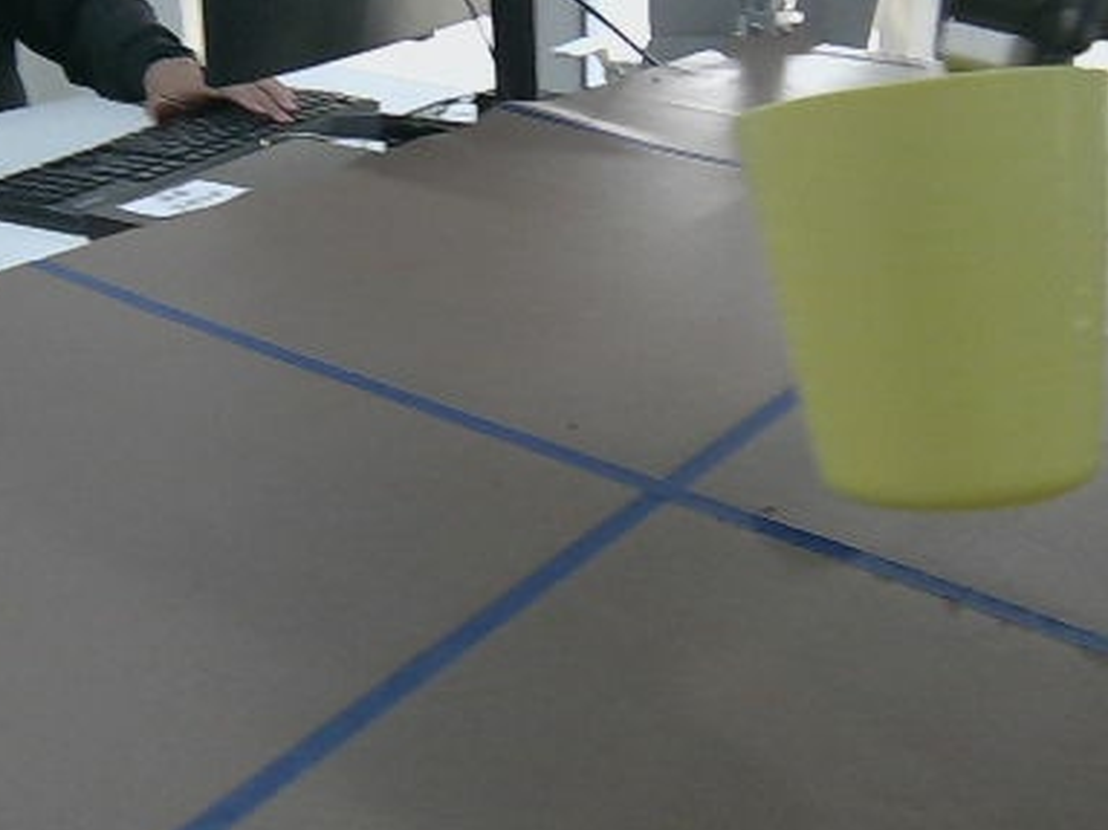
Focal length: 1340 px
**Which half of the frame is the worse place to drop a tool that must not touch the yellow cup, left or right?**
right

**In a top-bottom mirrored copy of this photo, which side shows the yellow cup, right or left?**
right

